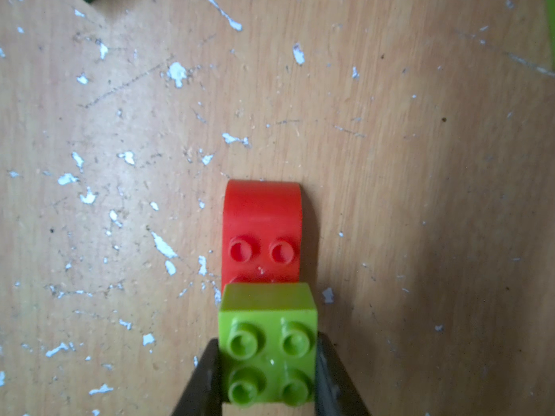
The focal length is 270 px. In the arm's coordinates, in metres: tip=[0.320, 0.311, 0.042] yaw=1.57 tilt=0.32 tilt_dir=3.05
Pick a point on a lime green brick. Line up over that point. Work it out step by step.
Lime green brick: pixel (268, 356)
Spot straight below the gripper: (261, 351)
Gap right in the picture ~ 0.002 m
Gap up in the picture ~ 0.006 m
Picture right, in the arm's axes = (cos(yaw), sin(yaw)) = (cos(1.57), sin(1.57)) = (0.001, 1.000)
Picture up, in the arm's axes = (-sin(yaw), cos(yaw)) = (-1.000, 0.001)
Move = gap right * picture right + gap up * picture up = 0.002 * (0.001, 1.000) + 0.006 * (-1.000, 0.001) = (-0.006, 0.002) m
Target = tip + move = (0.320, 0.311) + (-0.006, 0.002) = (0.314, 0.313) m
Length of the move = sqrt((-0.006)**2 + 0.002**2) = 0.006 m
Already lined up (within 0.02 m)? 0.006 < 0.02, so yes
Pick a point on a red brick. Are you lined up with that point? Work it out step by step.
Red brick: pixel (261, 227)
Spot straight below the gripper: (261, 351)
Gap right in the picture ~ 0.000 m
Gap up in the picture ~ 0.038 m
Picture right, in the arm's axes = (cos(yaw), sin(yaw)) = (cos(1.57), sin(1.57)) = (0.001, 1.000)
Picture up, in the arm's axes = (-sin(yaw), cos(yaw)) = (-1.000, 0.001)
Move = gap right * picture right + gap up * picture up = 0.000 * (0.001, 1.000) + 0.038 * (-1.000, 0.001) = (-0.038, 0.000) m
Target = tip + move = (0.320, 0.311) + (-0.038, 0.000) = (0.282, 0.311) m
Length of the move = sqrt((-0.038)**2 + 0.000**2) = 0.038 m
Lined up (within 0.02 m)? 0.038 >= 0.02, so no
